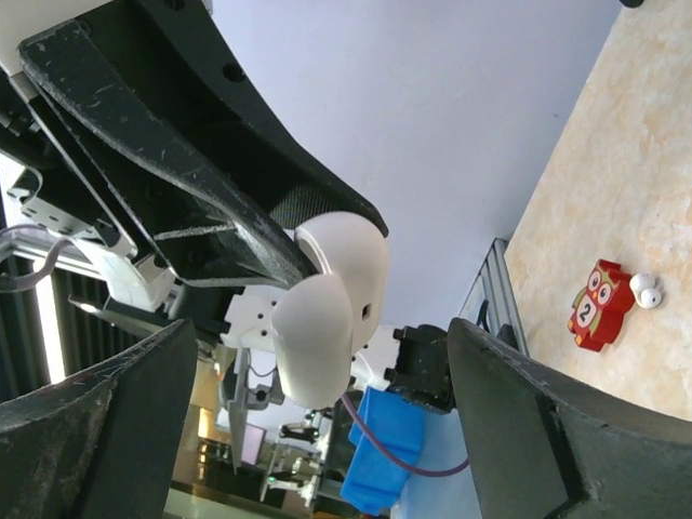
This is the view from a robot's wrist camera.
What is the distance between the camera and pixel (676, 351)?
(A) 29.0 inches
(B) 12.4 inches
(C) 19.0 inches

B

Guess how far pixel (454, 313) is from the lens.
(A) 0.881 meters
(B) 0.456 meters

A

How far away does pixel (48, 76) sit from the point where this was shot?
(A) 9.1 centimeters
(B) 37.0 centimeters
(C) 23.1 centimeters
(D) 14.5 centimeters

D

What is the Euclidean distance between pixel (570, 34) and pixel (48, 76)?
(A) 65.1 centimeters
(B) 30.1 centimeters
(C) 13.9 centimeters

A

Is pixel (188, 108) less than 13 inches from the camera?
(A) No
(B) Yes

B

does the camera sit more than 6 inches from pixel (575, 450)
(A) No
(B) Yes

A

